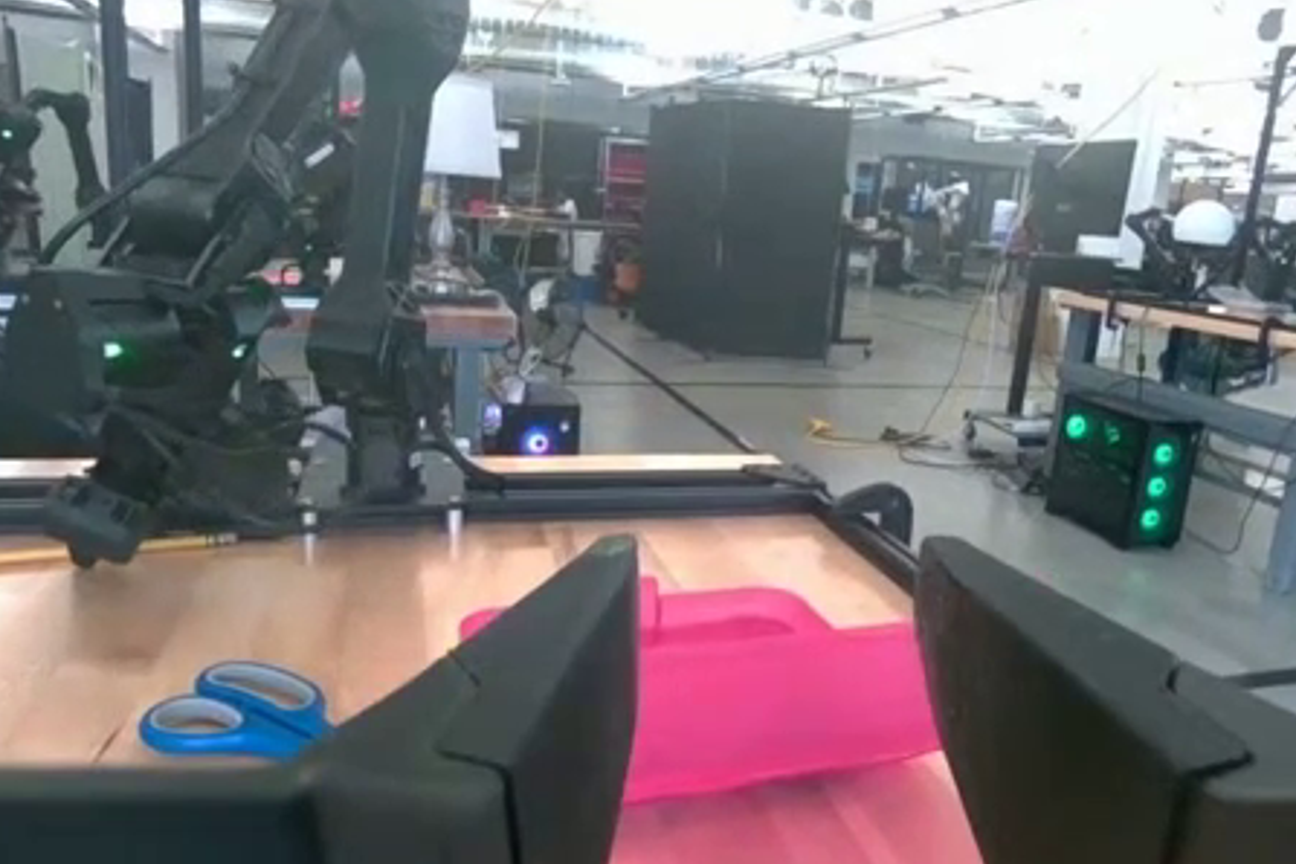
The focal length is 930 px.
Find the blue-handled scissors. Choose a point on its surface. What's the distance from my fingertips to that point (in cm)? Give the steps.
Where the fingertips would meet: at (781, 591), depth: about 10.9 cm
Blue-handled scissors: at (250, 714), depth: about 43.8 cm
Ahead = object depth - fingertip depth = 43.8 - 10.9 = 32.9 cm
Right of the fingertips: about -22.0 cm
Down from the fingertips: about 11.5 cm
Straight-line distance = sqrt(ahead^2 + right^2 + down^2) = sqrt(32.9^2 + (-22.0)^2 + 11.5^2) = 41.2 cm
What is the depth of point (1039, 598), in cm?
8.5
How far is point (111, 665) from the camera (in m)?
0.49
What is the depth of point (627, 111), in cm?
509.3
